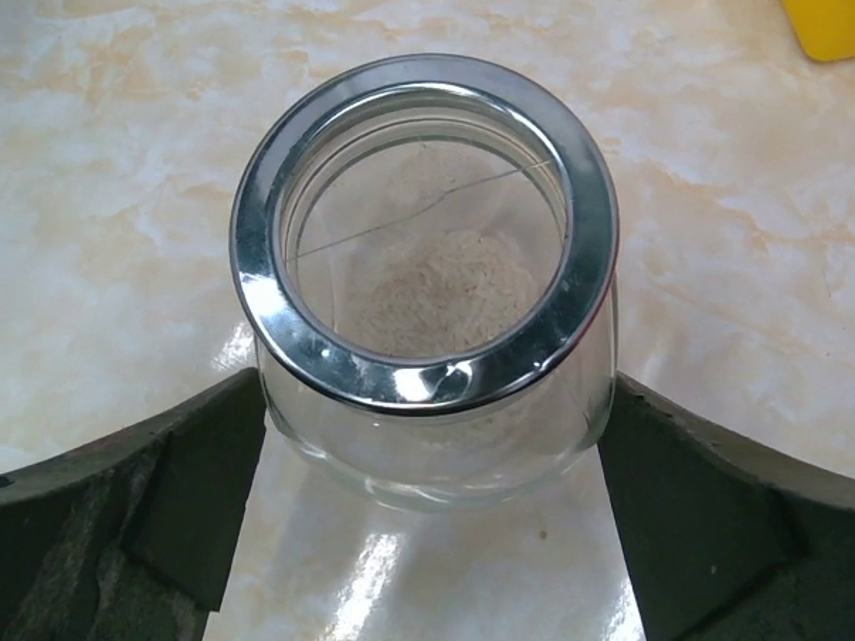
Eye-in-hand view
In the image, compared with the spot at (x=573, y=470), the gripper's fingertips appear higher.
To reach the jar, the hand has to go right.
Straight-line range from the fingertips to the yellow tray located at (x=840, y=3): 0.19 metres.
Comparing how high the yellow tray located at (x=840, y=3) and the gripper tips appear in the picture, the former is higher.
